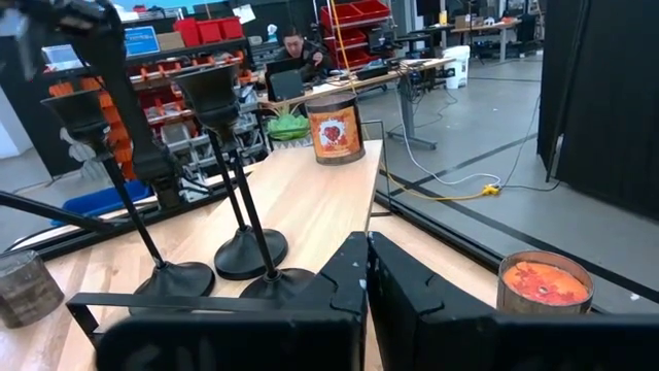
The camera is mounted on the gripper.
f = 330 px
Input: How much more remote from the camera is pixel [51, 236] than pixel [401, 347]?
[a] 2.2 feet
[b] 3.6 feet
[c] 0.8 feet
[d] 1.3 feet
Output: a
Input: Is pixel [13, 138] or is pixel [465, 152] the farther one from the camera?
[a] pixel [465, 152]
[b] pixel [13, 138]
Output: b
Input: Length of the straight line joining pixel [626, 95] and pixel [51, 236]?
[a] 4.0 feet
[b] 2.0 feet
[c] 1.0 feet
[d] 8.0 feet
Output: d
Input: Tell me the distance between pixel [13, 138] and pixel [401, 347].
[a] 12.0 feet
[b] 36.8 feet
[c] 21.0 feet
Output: c
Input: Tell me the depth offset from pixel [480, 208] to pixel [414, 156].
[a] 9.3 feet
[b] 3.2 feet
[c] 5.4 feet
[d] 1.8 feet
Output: b
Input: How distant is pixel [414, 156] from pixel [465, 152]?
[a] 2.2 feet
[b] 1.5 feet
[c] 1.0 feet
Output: b
